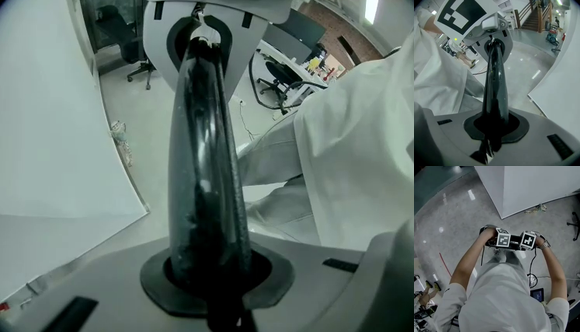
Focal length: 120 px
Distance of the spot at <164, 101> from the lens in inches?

48.6 inches

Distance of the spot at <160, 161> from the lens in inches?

39.6 inches

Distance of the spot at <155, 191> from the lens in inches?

36.2 inches

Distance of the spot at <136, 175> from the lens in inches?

36.6 inches

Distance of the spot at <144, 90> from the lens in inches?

48.8 inches

